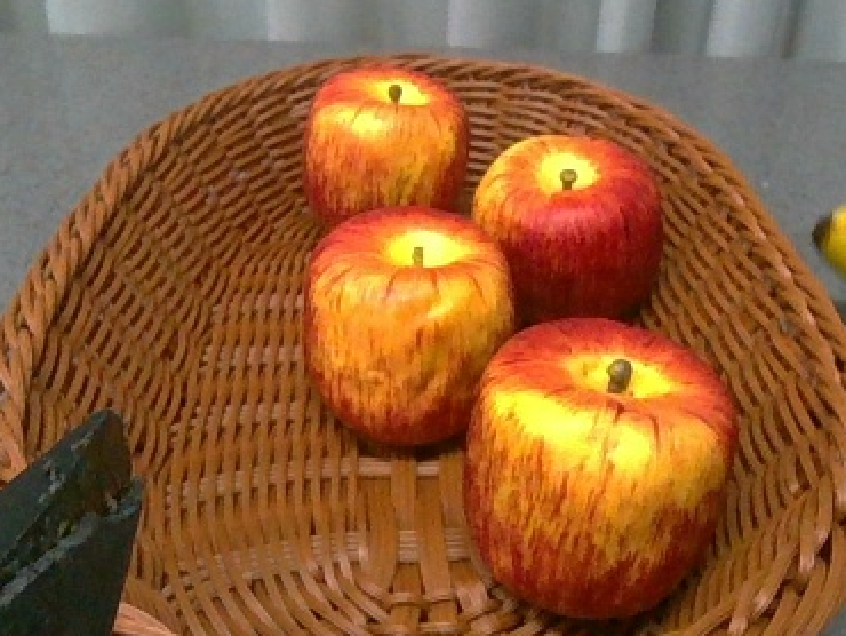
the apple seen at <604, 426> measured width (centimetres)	6.0
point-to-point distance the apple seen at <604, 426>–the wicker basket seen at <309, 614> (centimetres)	9.5
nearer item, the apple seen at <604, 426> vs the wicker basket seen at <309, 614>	apple
